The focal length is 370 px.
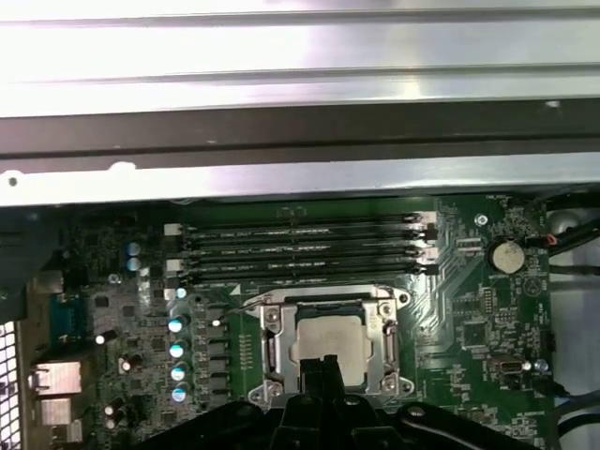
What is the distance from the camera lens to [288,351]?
221mm

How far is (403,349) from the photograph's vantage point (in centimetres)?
23.1

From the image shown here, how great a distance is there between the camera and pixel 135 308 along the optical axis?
0.738 feet

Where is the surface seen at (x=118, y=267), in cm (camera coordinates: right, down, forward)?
(-10.9, 2.4, 22.5)

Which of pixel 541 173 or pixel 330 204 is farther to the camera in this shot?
pixel 330 204

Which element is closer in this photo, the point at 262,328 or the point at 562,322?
the point at 262,328

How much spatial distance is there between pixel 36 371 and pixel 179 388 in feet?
0.246

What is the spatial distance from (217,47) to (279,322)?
187mm

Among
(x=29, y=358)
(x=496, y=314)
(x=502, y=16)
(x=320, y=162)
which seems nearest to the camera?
(x=320, y=162)

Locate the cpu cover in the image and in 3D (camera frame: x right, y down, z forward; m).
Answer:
(274, 343), at (-0.014, 0.069, 0.222)

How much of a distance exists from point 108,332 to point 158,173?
0.180m

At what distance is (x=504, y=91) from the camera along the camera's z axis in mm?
262

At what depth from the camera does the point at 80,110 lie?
0.250 meters

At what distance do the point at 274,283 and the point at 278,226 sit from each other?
35 millimetres

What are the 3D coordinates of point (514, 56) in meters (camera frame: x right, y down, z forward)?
(0.152, -0.121, 0.259)

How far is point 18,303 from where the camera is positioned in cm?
18.9

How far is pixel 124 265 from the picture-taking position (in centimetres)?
22.5

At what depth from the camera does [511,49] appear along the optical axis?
0.259 meters
